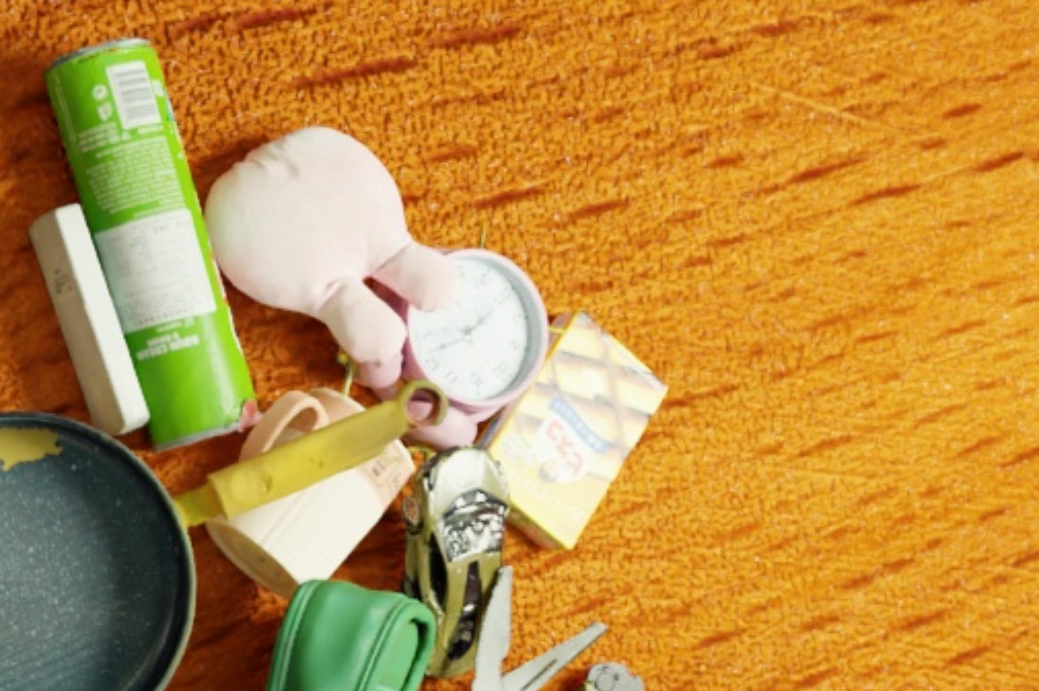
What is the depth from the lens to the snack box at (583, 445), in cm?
124.6
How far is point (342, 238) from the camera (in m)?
1.124
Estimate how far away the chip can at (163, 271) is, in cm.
111.3
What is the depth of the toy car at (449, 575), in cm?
117.5
